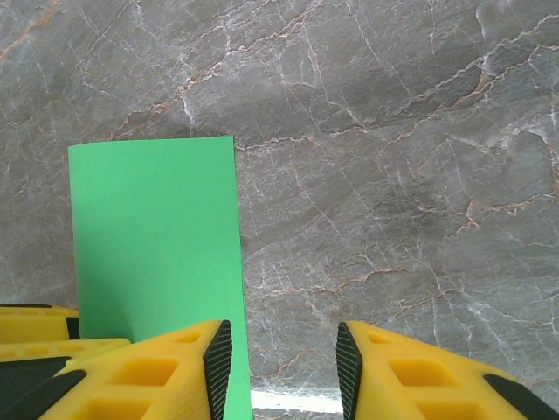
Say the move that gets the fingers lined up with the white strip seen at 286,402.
Right by 0.1 cm and down by 7.9 cm.
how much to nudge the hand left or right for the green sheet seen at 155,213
Left by 6.4 cm.
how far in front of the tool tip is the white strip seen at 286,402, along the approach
3.4 cm.
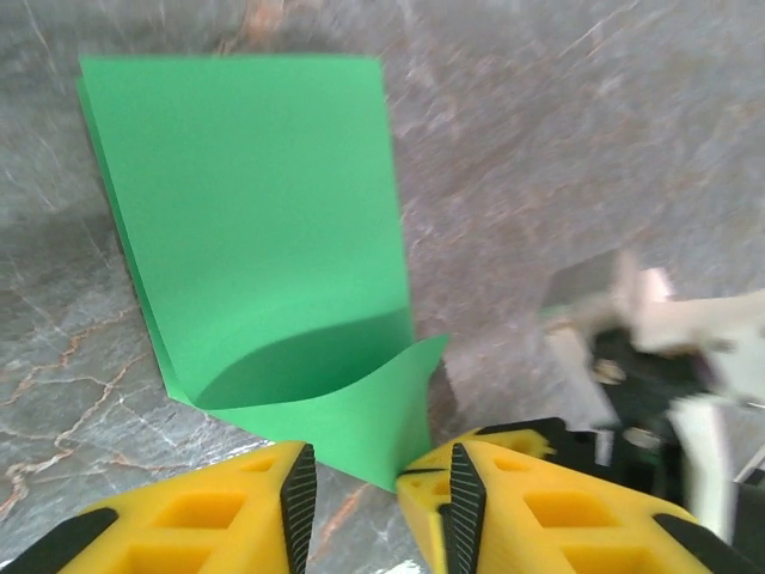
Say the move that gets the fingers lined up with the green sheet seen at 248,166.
Left by 4.4 cm and up by 4.1 cm.
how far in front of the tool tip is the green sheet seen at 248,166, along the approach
8.3 cm.
